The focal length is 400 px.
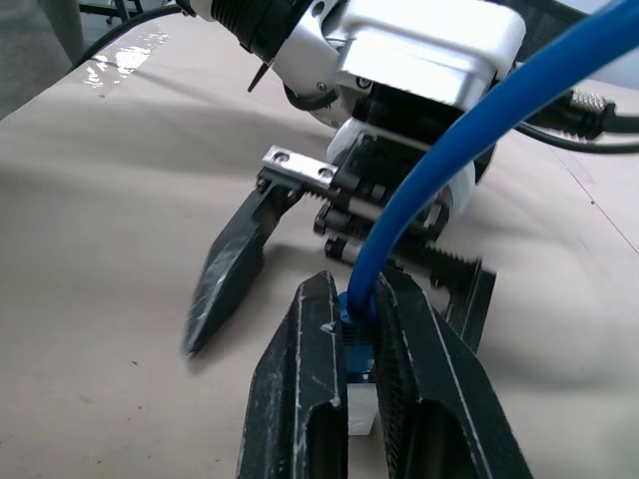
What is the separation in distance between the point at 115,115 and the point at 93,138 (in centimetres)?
3.0

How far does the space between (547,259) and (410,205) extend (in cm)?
18.8

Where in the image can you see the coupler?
(361, 410)

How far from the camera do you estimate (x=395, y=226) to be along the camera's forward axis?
0.067 m

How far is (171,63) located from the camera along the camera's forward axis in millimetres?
313

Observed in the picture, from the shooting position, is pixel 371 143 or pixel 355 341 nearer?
pixel 355 341

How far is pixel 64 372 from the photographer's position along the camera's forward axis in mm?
127

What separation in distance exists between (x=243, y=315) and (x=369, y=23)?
0.351 ft

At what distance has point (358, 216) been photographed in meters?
0.150

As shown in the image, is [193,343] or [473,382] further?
[193,343]

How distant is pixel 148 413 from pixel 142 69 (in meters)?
0.267

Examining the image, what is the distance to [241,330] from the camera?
0.145 m

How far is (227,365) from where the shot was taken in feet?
0.444

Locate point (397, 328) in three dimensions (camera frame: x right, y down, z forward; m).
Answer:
(0.015, 0.016, 0.069)

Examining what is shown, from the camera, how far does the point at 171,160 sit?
0.221 m

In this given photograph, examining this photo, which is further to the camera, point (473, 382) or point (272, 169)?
point (272, 169)

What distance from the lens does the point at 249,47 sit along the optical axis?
7.91 inches

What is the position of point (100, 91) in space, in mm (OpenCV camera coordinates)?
(-145, -101, 265)
